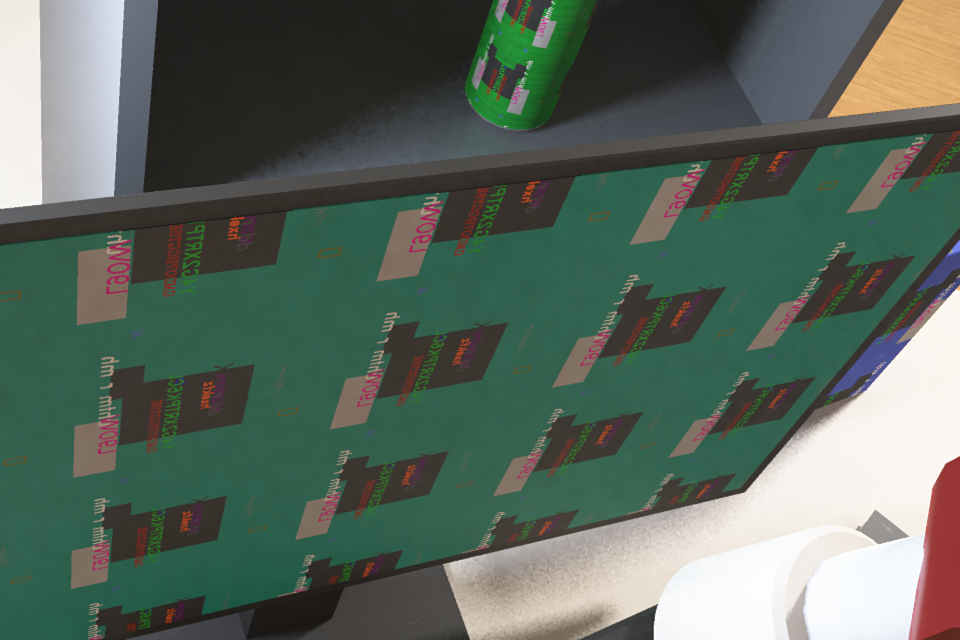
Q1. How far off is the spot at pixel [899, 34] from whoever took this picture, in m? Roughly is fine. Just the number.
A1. 2.91

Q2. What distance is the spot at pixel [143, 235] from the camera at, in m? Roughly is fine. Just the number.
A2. 0.45

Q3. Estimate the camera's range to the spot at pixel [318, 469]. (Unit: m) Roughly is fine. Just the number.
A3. 0.64

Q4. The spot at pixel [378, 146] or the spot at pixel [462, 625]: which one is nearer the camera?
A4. spot at pixel [378, 146]

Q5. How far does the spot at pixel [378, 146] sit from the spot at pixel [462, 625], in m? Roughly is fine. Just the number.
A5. 0.32

